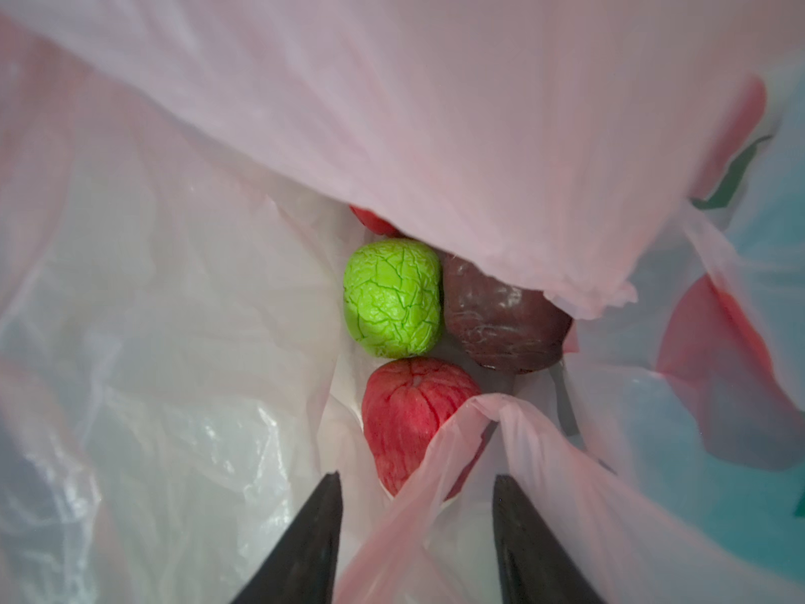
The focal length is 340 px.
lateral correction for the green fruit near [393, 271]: Left.
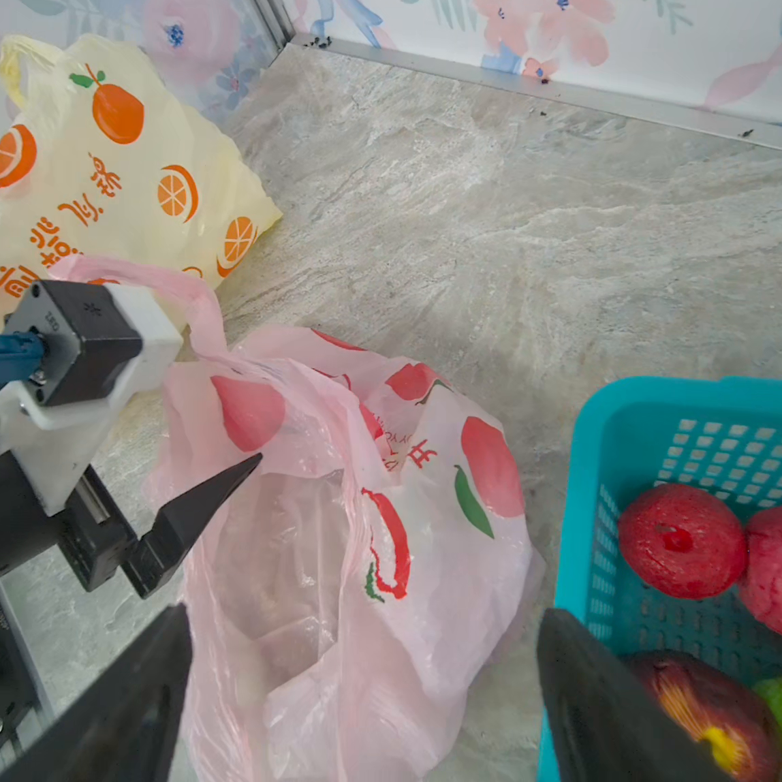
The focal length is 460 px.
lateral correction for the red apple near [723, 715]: Right.
